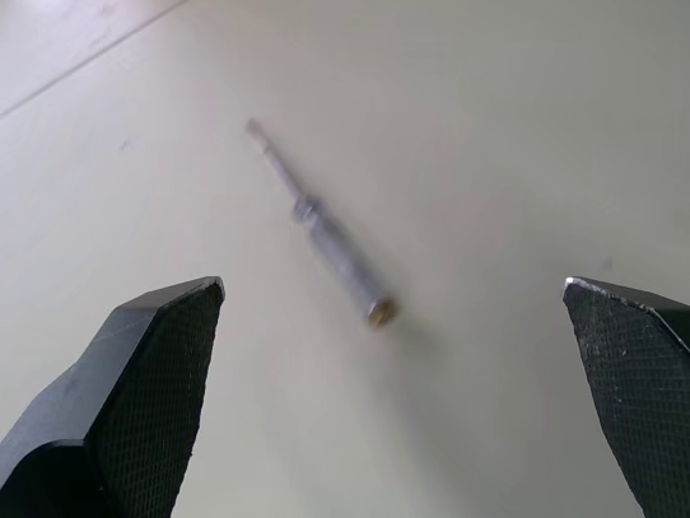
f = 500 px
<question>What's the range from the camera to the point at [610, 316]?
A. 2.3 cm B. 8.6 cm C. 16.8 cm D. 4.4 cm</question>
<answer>B</answer>
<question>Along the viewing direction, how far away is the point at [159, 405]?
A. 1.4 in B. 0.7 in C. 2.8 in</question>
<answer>C</answer>
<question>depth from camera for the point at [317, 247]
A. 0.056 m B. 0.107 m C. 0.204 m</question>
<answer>C</answer>
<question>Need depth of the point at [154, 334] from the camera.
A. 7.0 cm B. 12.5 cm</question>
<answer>A</answer>
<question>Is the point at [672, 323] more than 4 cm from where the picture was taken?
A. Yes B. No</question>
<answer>A</answer>
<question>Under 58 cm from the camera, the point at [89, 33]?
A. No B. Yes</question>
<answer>B</answer>
